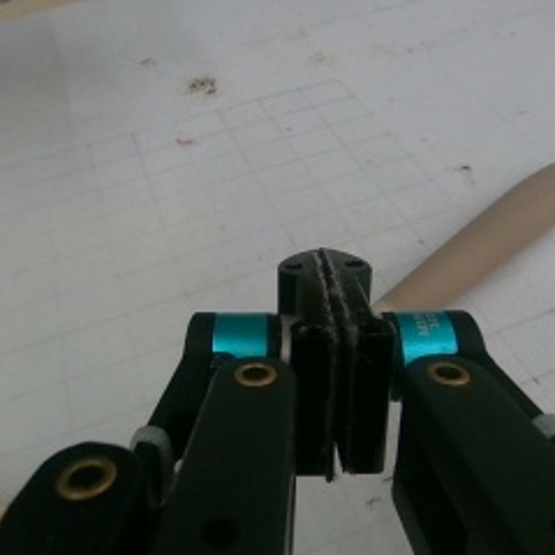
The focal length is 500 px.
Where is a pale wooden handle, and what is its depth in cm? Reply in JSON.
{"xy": [526, 213], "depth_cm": 18.5}
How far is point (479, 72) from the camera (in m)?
0.279
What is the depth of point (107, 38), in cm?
34.9
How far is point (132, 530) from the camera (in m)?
0.050
